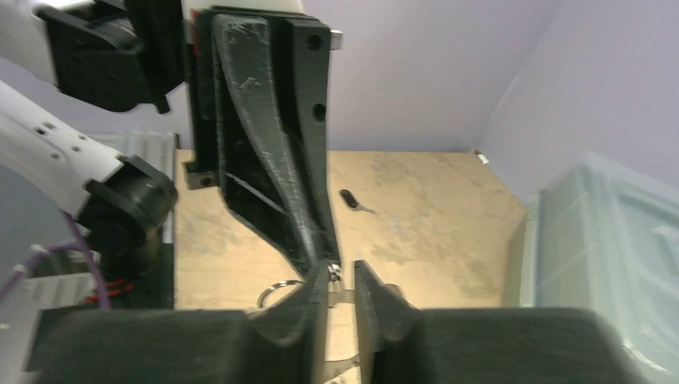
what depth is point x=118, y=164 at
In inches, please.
Roughly 14.2 in.
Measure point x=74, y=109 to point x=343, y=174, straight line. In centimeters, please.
Roughly 47.9 cm.
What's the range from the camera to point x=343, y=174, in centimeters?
Roughly 70.4 cm.
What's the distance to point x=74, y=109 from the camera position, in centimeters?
Roughly 57.5 cm.
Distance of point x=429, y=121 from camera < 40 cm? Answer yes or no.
No.
